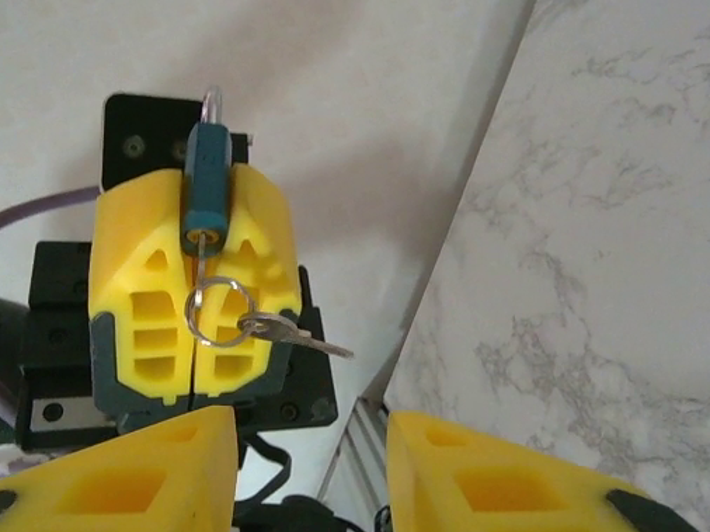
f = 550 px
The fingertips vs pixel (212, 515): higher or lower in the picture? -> higher
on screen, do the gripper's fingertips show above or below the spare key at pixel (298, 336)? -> below
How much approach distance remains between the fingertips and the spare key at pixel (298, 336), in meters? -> about 0.049m
